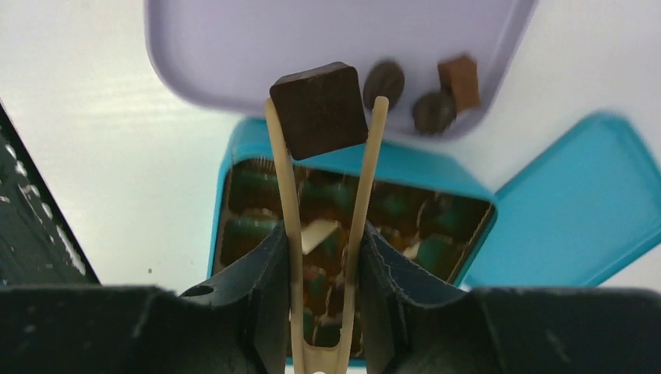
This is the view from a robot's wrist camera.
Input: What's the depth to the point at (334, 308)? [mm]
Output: 266 mm
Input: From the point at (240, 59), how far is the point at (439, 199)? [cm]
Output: 16 cm
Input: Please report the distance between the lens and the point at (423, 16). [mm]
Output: 207 mm
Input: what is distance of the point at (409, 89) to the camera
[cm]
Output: 23 cm
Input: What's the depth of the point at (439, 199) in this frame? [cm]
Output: 23 cm
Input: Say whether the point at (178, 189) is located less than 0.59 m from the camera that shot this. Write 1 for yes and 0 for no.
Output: 1
